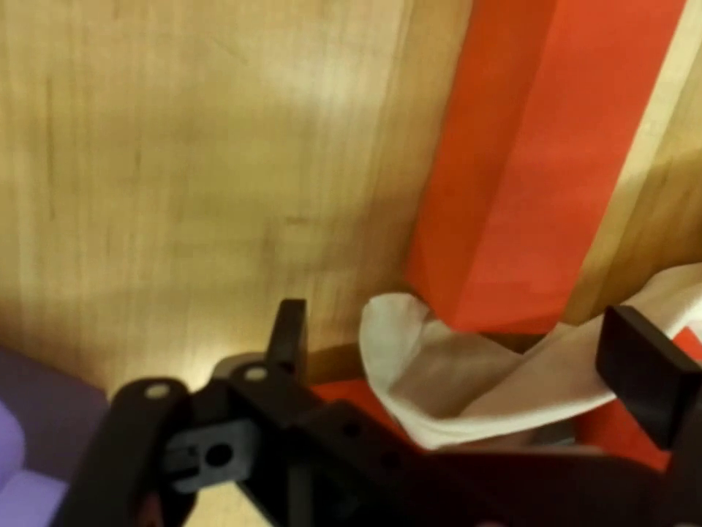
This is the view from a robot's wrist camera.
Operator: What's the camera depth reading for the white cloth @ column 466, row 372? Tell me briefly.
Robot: Depth: 17.8 centimetres.
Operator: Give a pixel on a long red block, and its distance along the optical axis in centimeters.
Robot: column 546, row 176, 13.8 centimetres
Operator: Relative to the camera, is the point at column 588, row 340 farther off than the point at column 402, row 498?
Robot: Yes.
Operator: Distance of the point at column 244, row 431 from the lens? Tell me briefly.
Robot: About 11.1 centimetres.
